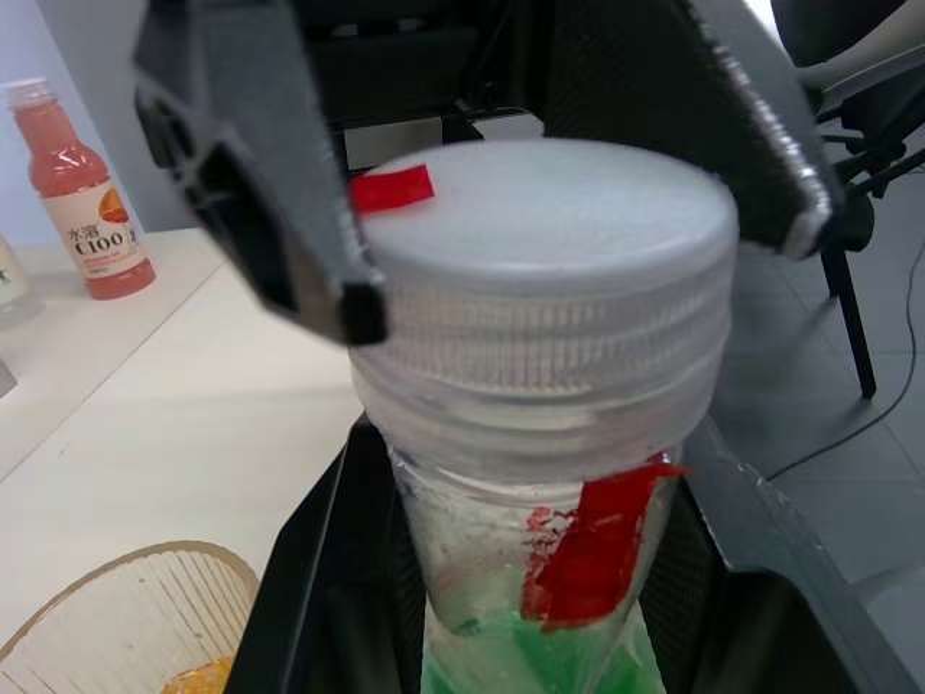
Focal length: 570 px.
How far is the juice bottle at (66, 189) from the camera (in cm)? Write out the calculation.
Real size ~ 6.0 cm
Opposite edges: (43, 202), (106, 169)
Size in the image = sqrt((106 - 43)**2 + (202 - 169)**2) = 71 px
Depth = focal length * real size / size in the image = 570 * 6.0 / 71 = 48.2 cm
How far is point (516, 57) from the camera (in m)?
0.09
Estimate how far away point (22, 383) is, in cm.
43.6
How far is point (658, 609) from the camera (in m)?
0.06
